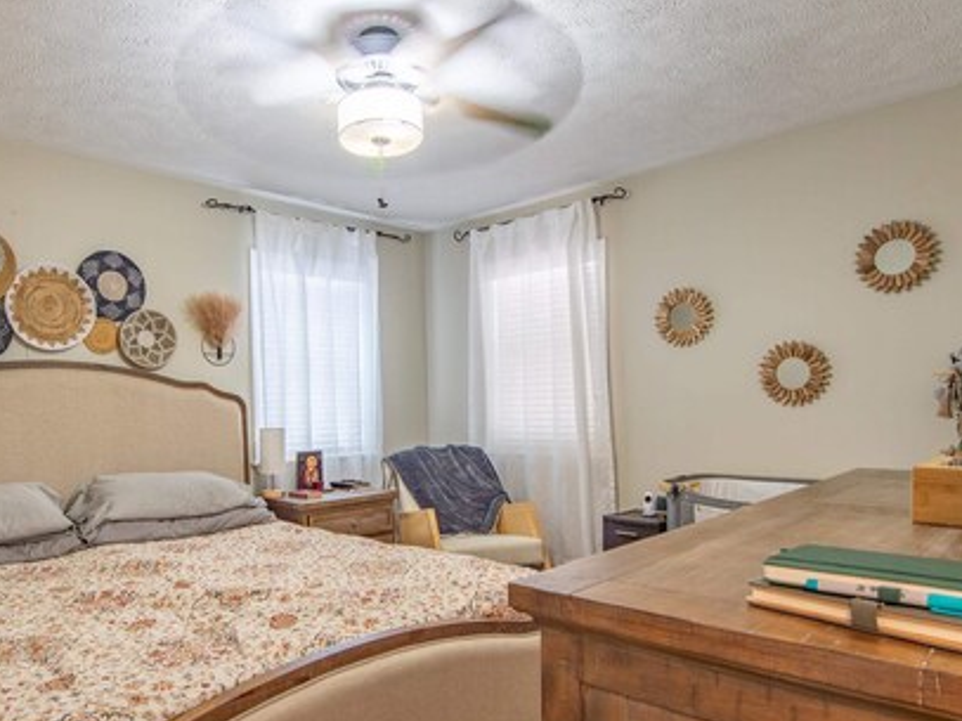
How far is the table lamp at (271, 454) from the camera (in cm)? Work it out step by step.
Endpoints: (272, 426), (270, 490)
Actual size ≈ 36.7 cm
Apparent size = √((272 − 270)² + (490 − 426)²) = 64 px
Focal length ≈ 700 px
Depth = focal length × actual size / apparent size = 700 × 36.7 / 64 = 401.4 cm
